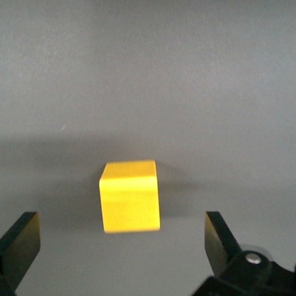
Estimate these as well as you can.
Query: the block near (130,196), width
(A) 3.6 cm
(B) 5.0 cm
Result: B
